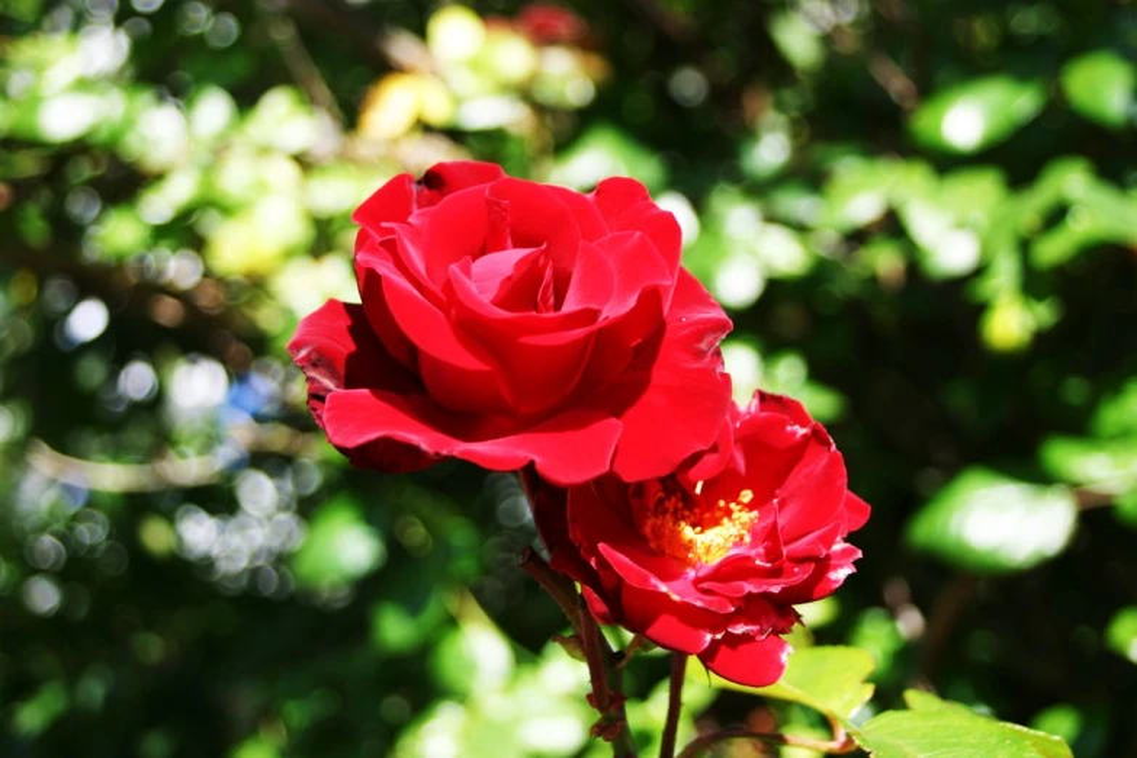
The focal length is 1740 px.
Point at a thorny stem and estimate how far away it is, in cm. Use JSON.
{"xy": [606, 687], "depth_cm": 34.0}
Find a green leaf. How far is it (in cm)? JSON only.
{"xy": [818, 680], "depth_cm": 40.7}
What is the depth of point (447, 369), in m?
0.32
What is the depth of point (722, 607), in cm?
32.5
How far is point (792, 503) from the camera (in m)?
0.35
